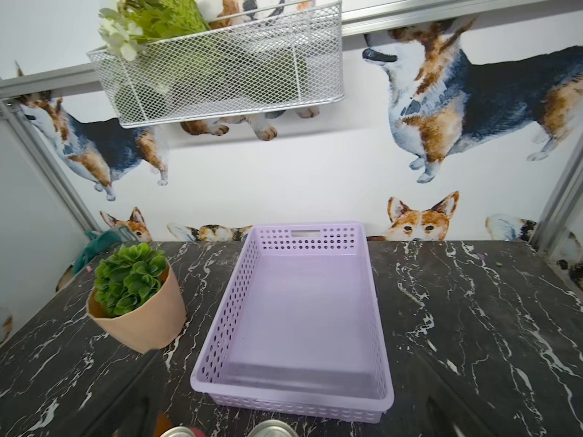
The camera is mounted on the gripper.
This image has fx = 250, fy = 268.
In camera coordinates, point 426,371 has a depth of 9 cm.
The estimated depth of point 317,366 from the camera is 39 cm.
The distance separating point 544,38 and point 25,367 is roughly 106 cm.
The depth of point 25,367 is 46 cm.
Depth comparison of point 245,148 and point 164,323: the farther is point 245,148.
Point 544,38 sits 39 cm from the camera.
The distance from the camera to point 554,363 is 35 cm.
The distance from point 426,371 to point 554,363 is 44 cm.
